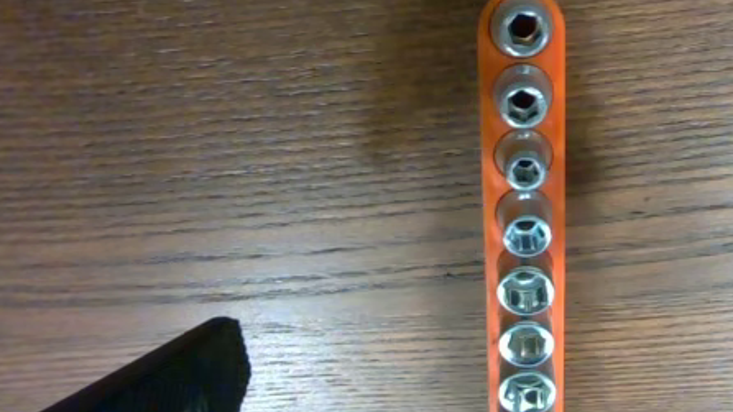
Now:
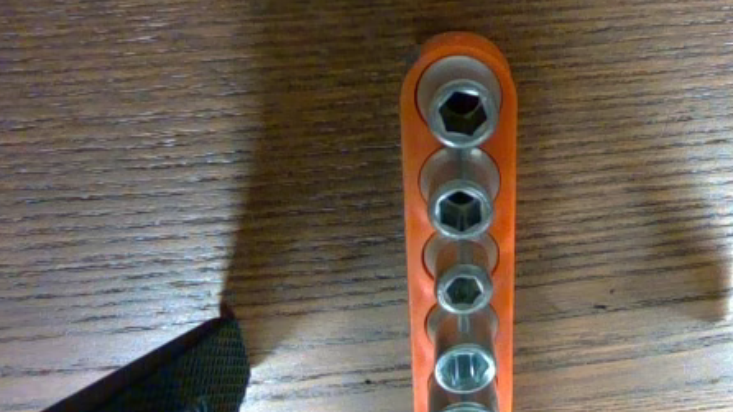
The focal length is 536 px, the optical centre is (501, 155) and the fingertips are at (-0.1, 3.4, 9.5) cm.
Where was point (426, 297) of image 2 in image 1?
[497, 190]
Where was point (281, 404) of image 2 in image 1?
[380, 292]
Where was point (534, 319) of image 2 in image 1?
[582, 222]
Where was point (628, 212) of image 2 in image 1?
[658, 129]
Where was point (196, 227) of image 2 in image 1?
[322, 141]
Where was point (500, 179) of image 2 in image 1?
[553, 90]
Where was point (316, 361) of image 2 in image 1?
[409, 256]
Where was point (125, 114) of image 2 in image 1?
[277, 53]
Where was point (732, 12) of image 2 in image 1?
out of view
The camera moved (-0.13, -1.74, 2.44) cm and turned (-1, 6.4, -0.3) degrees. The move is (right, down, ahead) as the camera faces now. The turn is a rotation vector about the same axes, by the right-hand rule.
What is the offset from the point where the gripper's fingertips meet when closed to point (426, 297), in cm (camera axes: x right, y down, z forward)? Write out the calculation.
In image 1: (497, 190)
Lens distortion: small
With the camera's turn undone = (497, 190) rotated by (1, -6.4, 0.3) degrees = (437, 181)
Shift in y = 181 - 297 = -116 px
Pixels from centre = 181 - 155 = 26 px
Depth = (focal length * move down - pixels from centre * move ahead) / shift = (536 * (-1.74) - 26 * 2.44) / (-116) = (-932.64 - 63.44) / (-116) = -996.08 / (-116) = 8.6 cm
Right of the camera = (x - centre x) * depth / focal length = (426 - 501) * 8.6 / 536 = -1.2 cm
Down from the camera = (y - centre y) * depth / focal length = (297 - 155) * 8.6 / 536 = 2.3 cm
From the fingertips = (right, down, depth) - fingertips = (-1.2, 2.3, 8.6) - (-0.1, 3.4, 9.5) = (-1.1, -1.1, -0.9) cm
Is that point where the fingertips would close? maybe
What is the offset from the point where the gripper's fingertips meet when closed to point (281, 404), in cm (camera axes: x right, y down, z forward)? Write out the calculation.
In image 1: (380, 292)
Lens distortion: small
With the camera's turn undone = (380, 292) rotated by (1, -6.4, 0.3) degrees = (315, 286)
Shift in y = 286 - 404 = -118 px
Pixels from centre = 286 - 155 = 131 px
Depth = (focal length * move down - pixels from centre * move ahead) / shift = (536 * (-1.74) - 131 * 2.44) / (-118) = (-932.64 - 319.64) / (-118) = -1252.28 / (-118) = 10.6 cm
Right of the camera = (x - centre x) * depth / focal length = (281 - 501) * 10.6 / 536 = -4.4 cm
Down from the camera = (y - centre y) * depth / focal length = (404 - 155) * 10.6 / 536 = 4.9 cm
From the fingertips = (right, down, depth) - fingertips = (-4.4, 4.9, 10.6) - (-0.1, 3.4, 9.5) = (-4.3, 1.5, 1.1) cm
Is that point where the fingertips would close? no
